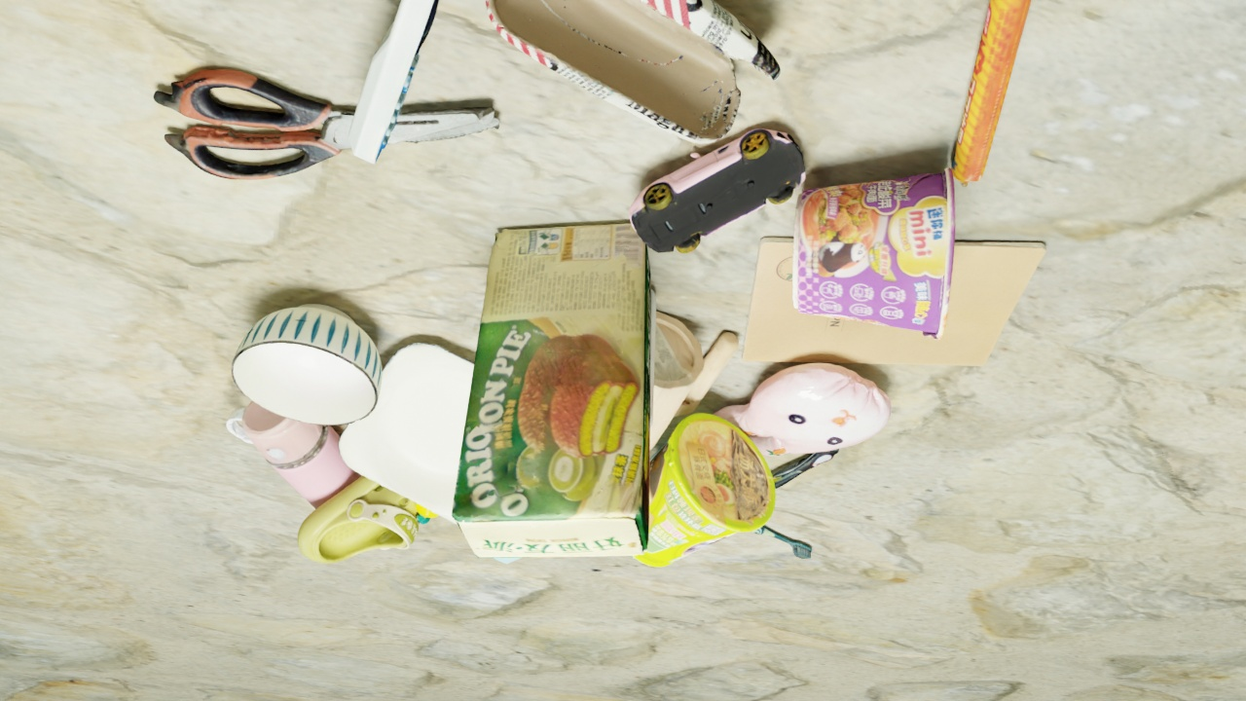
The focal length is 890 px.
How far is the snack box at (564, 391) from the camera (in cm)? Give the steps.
Opposite edges: (558, 224), (549, 555)
Real size ~ 22.5 cm
Size in pixels = sqrt((558 - 549)**2 + (555 - 224)**2) = 331 px
Depth = focal length * real size / size in pixels = 890 * 22.5 / 331 = 60.5 cm
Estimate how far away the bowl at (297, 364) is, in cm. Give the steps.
Opposite edges: (232, 364), (382, 364)
Real size ~ 12.5 cm
Size in pixels = 382 - 232 = 150 px
Depth = focal length * real size / size in pixels = 890 * 12.5 / 150 = 74.2 cm
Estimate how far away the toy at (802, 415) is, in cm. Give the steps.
Opposite edges: (719, 416), (883, 391)
Real size ~ 15.0 cm
Size in pixels = sqrt((883 - 719)**2 + (416 - 391)**2) = 166 px
Depth = focal length * real size / size in pixels = 890 * 15.0 / 166 = 80.4 cm
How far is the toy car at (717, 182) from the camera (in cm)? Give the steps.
Opposite edges: (637, 234), (800, 147)
Real size ~ 12.4 cm
Size in pixels = sqrt((800 - 637)**2 + (234 - 147)**2) = 185 px
Depth = focal length * real size / size in pixels = 890 * 12.4 / 185 = 59.7 cm
